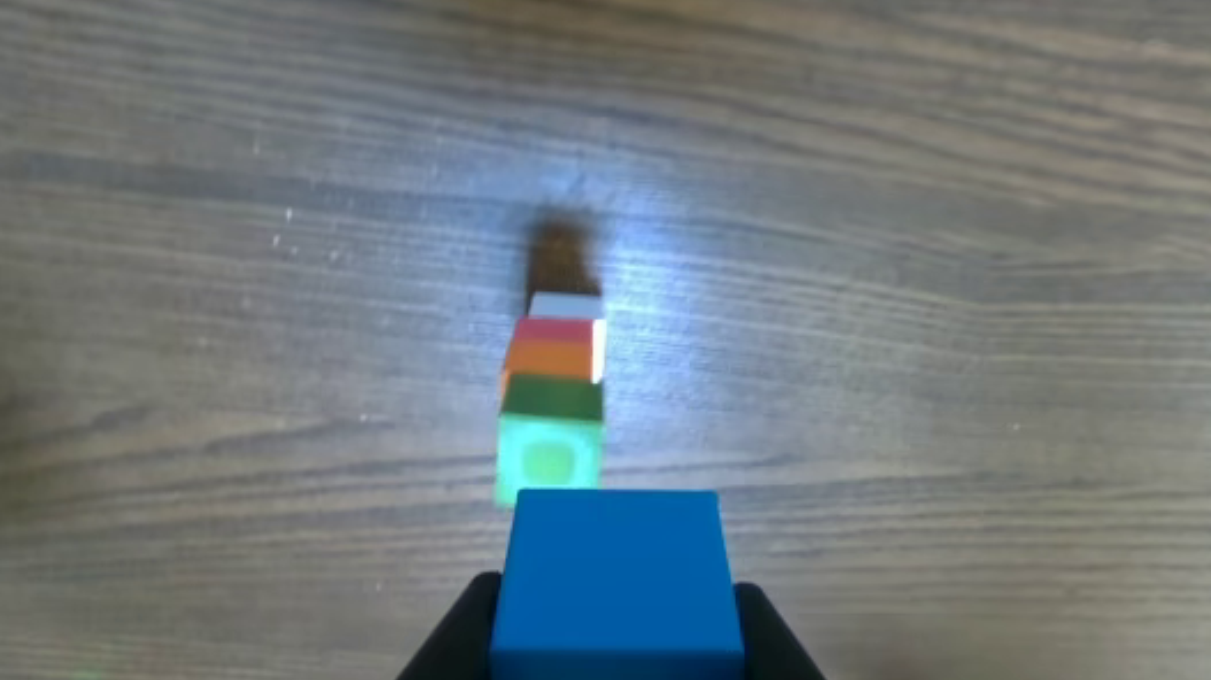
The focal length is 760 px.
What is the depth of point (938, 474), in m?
0.31
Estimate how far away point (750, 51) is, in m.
0.24
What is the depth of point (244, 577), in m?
0.33
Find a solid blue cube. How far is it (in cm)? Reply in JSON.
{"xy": [619, 644], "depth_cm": 7.5}
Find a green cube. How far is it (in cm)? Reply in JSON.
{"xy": [552, 430], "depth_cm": 19.2}
